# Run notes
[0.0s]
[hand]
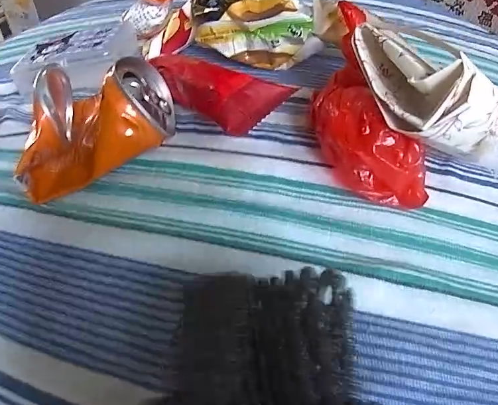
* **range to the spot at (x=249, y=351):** 12.9 centimeters.
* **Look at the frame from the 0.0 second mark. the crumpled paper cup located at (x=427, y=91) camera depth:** 14.9 centimeters.
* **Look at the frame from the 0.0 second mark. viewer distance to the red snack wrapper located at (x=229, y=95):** 19.8 centimeters.
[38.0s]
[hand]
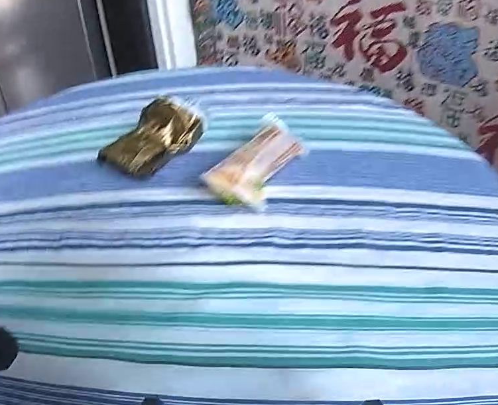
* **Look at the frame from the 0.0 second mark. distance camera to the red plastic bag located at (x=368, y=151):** 16.9 centimeters.
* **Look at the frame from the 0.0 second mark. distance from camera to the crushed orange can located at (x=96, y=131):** 19.3 centimeters.
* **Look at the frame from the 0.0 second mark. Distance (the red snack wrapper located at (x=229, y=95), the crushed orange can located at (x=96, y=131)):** 6.8 centimeters.
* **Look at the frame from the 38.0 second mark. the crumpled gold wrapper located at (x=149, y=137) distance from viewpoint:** 29.5 centimeters.
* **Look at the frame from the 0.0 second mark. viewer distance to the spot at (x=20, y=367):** 14.1 centimeters.
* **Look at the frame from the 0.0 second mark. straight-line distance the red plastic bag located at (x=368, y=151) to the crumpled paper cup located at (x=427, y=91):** 3.7 centimeters.
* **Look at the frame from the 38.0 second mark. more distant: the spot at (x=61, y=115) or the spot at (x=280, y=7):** The spot at (x=280, y=7).
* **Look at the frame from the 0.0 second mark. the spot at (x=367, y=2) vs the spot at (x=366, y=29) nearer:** The spot at (x=366, y=29).
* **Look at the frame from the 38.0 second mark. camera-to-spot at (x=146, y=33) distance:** 66.1 centimeters.
